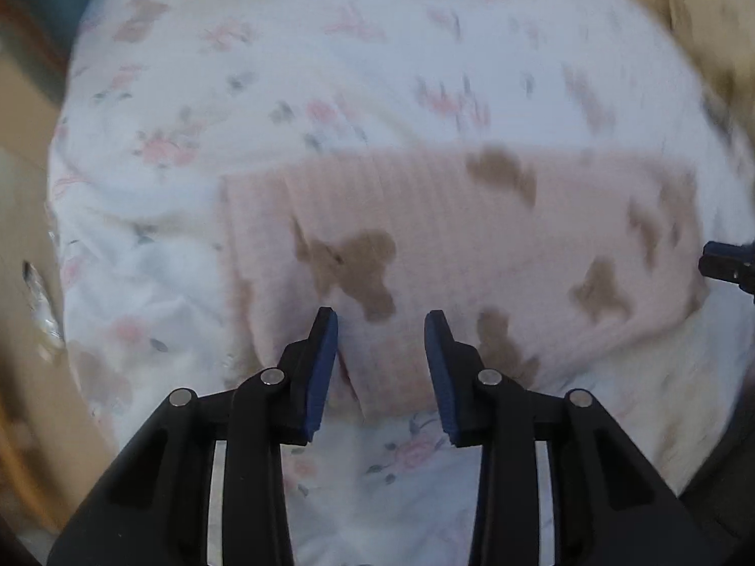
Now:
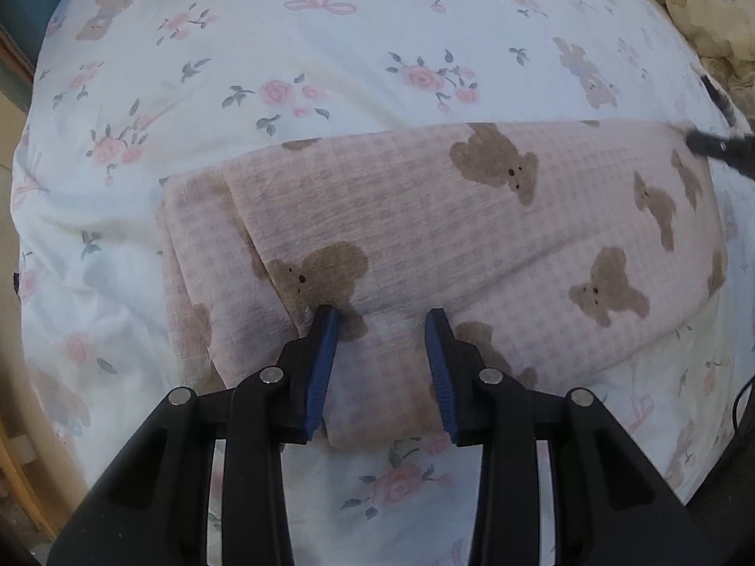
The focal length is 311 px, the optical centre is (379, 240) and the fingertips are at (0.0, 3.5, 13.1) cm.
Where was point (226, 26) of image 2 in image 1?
[267, 42]
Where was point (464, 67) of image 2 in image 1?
[479, 93]
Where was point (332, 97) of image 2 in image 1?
[368, 118]
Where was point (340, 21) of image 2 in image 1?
[370, 44]
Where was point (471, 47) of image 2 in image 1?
[486, 73]
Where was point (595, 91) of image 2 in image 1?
[595, 116]
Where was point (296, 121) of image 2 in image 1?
[338, 138]
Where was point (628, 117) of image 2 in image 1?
[624, 142]
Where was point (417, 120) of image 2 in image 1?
[439, 140]
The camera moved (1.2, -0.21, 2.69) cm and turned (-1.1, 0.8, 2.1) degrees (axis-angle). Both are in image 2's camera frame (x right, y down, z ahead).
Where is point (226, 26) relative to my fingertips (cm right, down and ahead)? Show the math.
Match in image 1: (267, 42)
Lens distortion: too large to triangulate
Depth ≈ 15.0 cm
Right of the camera ≈ -10.1 cm
Down from the camera ≈ -14.2 cm
From the fingertips = (right, down, depth) - fingertips = (-10.1, -14.2, 15.0) - (0.0, 3.5, 13.1) = (-10.1, -17.7, 1.9) cm
Is that point where the fingertips would close? no
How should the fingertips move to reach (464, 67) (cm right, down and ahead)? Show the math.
Match in image 1: (479, 93)
Lens distortion: too large to triangulate
Depth ≈ 16.3 cm
Right of the camera ≈ 5.1 cm
Down from the camera ≈ -10.5 cm
From the fingertips = (right, down, depth) - fingertips = (5.1, -10.5, 16.3) - (0.0, 3.5, 13.1) = (5.1, -14.0, 3.2) cm
Is that point where the fingertips would close? no
